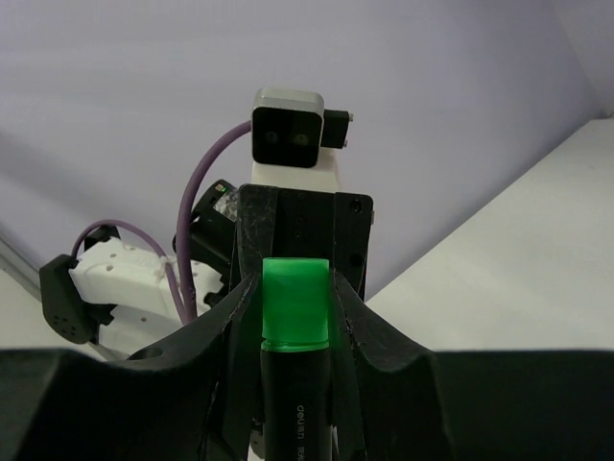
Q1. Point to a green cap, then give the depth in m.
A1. (295, 303), 0.135 meters

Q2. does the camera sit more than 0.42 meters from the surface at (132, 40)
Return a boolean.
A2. true

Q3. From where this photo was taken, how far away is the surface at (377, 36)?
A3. Estimated at 0.642 meters.

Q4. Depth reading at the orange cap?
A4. No orange cap in view, so I can't say.

